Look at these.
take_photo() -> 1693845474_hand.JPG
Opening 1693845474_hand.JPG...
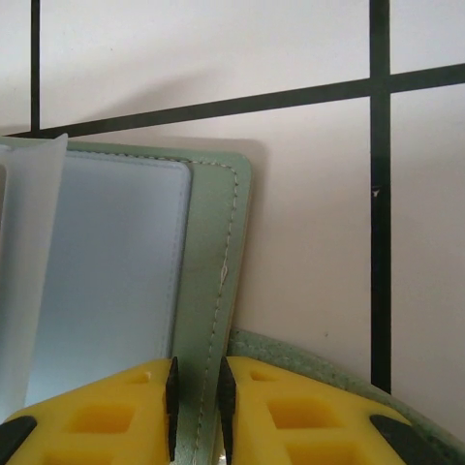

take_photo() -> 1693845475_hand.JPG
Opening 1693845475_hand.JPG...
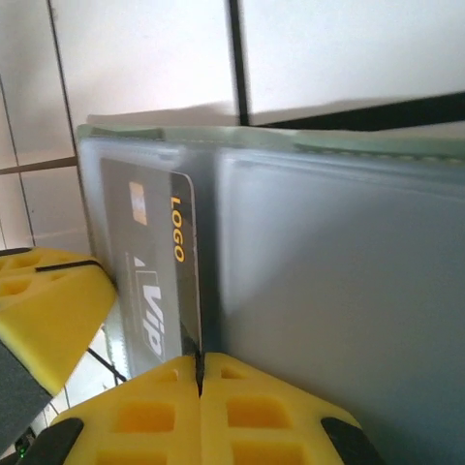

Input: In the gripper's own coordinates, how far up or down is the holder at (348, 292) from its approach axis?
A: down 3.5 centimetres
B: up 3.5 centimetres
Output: B: up 3.5 centimetres
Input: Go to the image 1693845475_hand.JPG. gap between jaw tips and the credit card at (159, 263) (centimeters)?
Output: 3.3 centimetres.
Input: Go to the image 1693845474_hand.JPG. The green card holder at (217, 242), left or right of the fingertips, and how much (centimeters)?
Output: Right 0.4 centimetres.
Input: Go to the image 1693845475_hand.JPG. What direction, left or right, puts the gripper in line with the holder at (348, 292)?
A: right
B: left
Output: A: right
